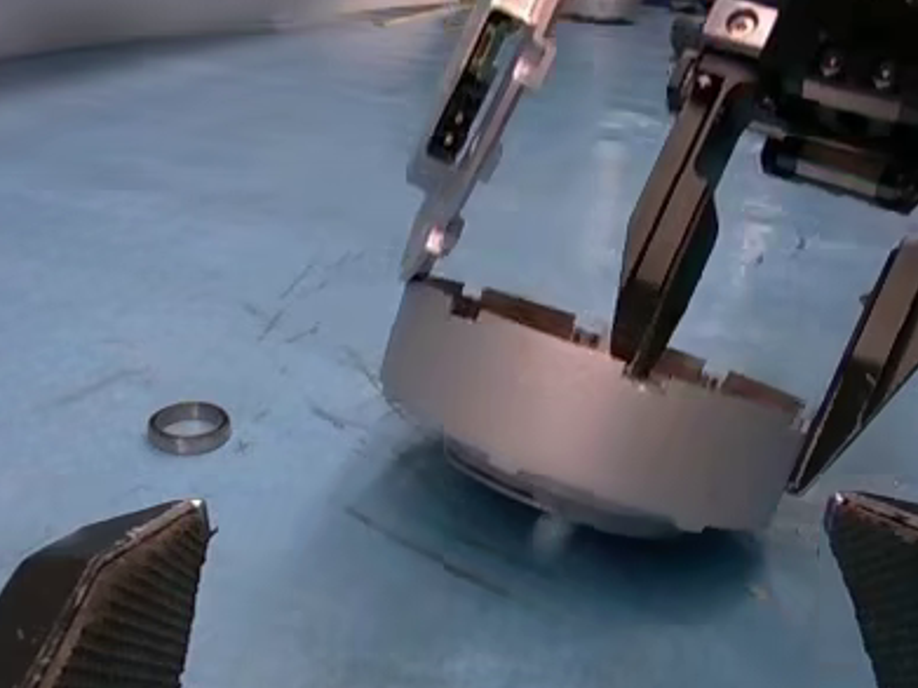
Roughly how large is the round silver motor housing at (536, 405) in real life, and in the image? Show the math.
True span ≈ 8.8 cm
Endpoints: (387, 352), (783, 493)
Apparent span = √((783 − 387)² + (493 − 352)²) = 420 px
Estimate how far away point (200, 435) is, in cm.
23.1
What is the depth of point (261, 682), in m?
0.167
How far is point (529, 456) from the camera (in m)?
0.177
